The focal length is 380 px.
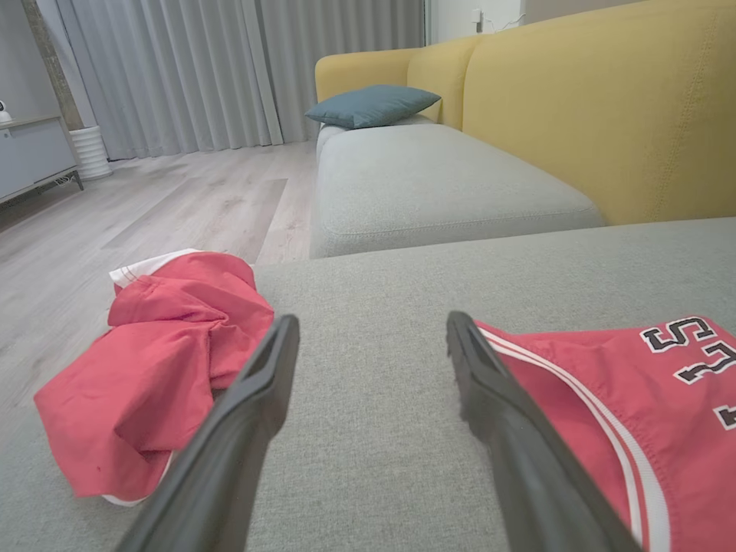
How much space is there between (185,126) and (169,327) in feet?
12.76

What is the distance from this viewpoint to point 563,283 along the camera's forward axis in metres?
0.38

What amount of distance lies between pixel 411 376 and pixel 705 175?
671mm

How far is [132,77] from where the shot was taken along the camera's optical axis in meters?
3.32

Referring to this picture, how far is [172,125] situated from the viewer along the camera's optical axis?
3.54 m

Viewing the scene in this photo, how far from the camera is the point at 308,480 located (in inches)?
8.81

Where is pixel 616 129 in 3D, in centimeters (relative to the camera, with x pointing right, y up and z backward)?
(47.5, 28.0, -71.1)

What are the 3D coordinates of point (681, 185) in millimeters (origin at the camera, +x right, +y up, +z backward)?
(536, 156, -626)

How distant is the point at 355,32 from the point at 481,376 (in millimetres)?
3917

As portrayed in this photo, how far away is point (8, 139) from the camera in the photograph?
6.659 feet

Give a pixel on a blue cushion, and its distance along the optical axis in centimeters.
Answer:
[371, 104], 168.8 centimeters

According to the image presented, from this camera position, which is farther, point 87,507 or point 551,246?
point 551,246

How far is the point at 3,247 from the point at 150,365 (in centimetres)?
221.1

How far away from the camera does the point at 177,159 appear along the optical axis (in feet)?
10.93

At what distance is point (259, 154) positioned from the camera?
10.673ft

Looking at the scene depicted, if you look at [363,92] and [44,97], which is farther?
[44,97]

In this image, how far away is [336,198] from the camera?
2.650 feet

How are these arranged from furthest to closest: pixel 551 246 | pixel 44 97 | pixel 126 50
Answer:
1. pixel 126 50
2. pixel 44 97
3. pixel 551 246
